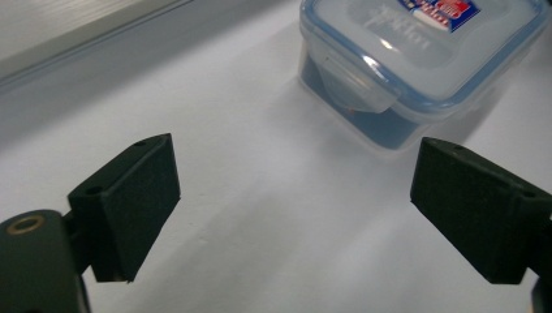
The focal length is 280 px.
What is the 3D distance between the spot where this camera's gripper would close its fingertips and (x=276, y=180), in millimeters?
35

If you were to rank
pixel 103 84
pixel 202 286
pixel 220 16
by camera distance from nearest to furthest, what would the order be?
pixel 202 286 → pixel 103 84 → pixel 220 16

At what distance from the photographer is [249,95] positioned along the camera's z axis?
0.171 metres

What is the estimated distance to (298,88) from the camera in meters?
0.177

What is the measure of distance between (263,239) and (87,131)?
110 mm

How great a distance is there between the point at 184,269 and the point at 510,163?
0.618 ft

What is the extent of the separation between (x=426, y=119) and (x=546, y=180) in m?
0.105

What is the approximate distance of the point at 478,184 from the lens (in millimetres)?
75

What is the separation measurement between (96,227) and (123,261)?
0.010 metres

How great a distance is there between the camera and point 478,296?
0.127m

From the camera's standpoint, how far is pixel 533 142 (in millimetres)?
173

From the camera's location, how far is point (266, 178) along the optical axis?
146 mm

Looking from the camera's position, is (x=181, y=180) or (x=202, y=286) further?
(x=181, y=180)

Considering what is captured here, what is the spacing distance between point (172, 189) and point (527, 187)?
9.7cm

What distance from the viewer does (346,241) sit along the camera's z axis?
134 millimetres

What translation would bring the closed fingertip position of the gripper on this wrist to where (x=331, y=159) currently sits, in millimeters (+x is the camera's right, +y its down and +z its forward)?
(20, -5, 42)

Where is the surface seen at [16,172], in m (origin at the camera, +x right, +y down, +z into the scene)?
(-0.126, 0.008, 0.136)

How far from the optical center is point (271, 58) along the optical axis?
0.617 ft

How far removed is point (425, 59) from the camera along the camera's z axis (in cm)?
12.5

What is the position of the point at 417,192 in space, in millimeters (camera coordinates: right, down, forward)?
(50, 13, 98)

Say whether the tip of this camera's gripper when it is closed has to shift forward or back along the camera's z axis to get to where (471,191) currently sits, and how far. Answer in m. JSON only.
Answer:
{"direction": "back", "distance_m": 0.036}

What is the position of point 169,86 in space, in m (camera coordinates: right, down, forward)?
(-0.063, -0.042, 0.170)

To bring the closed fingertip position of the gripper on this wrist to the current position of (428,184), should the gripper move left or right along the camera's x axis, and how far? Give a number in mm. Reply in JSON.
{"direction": "right", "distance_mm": 40}

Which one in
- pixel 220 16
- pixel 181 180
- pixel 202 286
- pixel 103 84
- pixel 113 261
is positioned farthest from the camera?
pixel 220 16

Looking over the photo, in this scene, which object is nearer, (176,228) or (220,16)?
(176,228)

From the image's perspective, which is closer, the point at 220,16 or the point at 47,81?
the point at 47,81

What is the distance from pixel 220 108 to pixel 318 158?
63mm
